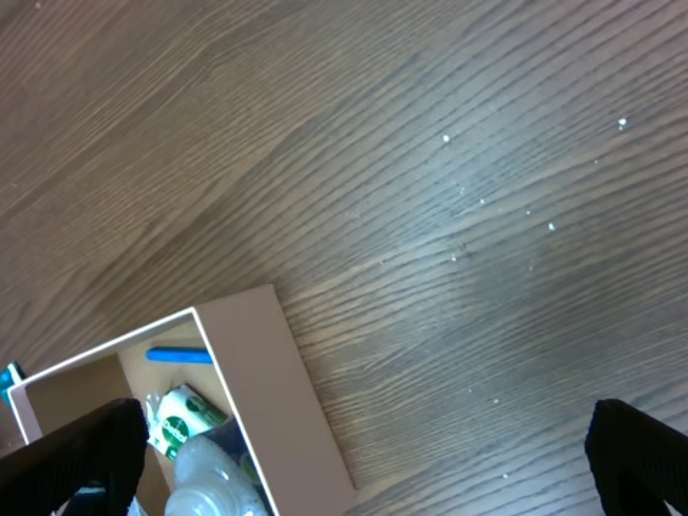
### The point at (142,257) and the point at (531,217): distance, in millimetres?
337

### What distance is the point at (531,217) from the camera at, in millimetres?
321

### How do the point at (194,93) and the point at (255,467) compare, which is closer to the camera?
point at (255,467)

### Tell me which of the point at (55,75) and the point at (255,369) sits nearer to the lens.
point at (255,369)

### Is the point at (142,257) nearer than 200 mm to the camera or not?
No.

### i need the depth for the point at (146,400)
[millimetres]
445

